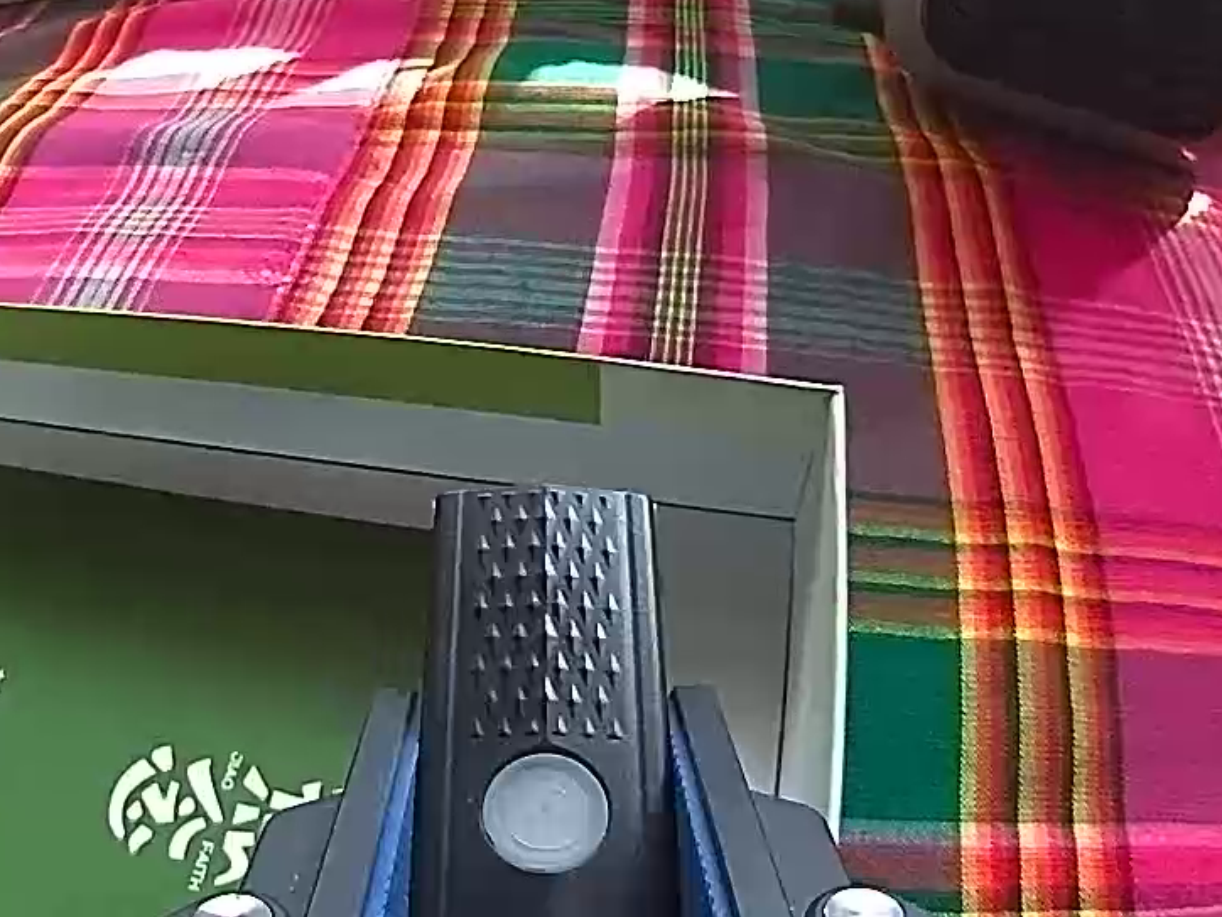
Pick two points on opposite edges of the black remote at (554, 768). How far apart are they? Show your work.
True span ≈ 2.5 cm
Endpoints: (419, 768), (665, 768)
Span in the image = 665 − 419 = 246 px
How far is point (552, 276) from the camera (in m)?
0.23
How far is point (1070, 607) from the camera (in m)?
0.17
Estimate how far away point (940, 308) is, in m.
0.22
